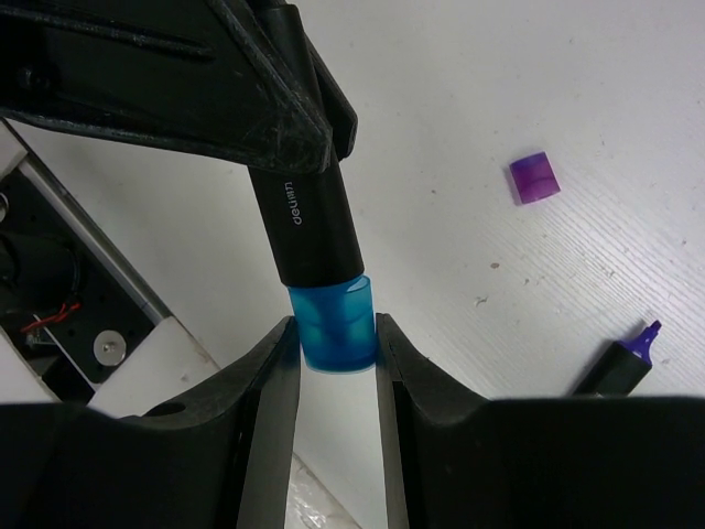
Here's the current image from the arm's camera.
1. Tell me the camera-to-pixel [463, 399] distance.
around 7.6 cm
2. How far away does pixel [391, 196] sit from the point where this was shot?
around 33.0 cm
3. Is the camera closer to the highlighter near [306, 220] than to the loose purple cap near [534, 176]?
yes
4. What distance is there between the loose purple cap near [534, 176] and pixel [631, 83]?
around 10.0 cm
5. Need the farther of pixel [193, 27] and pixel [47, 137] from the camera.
pixel [47, 137]
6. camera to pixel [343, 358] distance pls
around 13.7 cm
